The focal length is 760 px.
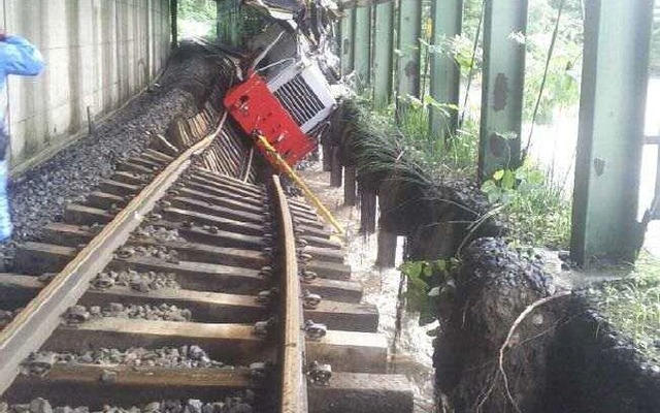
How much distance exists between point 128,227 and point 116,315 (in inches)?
44.8

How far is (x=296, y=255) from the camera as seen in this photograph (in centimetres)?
418

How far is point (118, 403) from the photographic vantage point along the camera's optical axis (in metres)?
2.51

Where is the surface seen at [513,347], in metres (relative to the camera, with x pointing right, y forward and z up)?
(0.70, 2.90, -0.54)

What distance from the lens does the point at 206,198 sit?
18.4 ft

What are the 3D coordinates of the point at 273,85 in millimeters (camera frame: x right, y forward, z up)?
(-827, 11156, 1783)

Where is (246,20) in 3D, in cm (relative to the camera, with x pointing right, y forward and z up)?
(-240, 2194, 539)

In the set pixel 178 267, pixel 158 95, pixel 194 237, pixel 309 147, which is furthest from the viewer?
pixel 158 95

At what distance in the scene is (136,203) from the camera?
4656 millimetres

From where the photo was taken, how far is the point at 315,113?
11289 millimetres

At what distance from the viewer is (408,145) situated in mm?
6859

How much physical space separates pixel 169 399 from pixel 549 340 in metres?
1.44

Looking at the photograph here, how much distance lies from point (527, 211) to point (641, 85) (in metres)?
1.05

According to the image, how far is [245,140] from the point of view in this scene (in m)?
11.4

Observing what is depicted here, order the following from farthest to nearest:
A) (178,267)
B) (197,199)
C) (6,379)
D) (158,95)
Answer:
(158,95) > (197,199) > (178,267) > (6,379)

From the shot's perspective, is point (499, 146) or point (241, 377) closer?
point (241, 377)

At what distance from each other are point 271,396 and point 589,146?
1.86m

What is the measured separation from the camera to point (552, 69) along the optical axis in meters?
5.20

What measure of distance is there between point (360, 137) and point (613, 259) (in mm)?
4918

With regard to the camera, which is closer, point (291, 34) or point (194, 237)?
point (194, 237)

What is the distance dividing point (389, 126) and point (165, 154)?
2374mm

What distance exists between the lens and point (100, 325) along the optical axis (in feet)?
9.69

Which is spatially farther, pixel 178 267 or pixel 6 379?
pixel 178 267
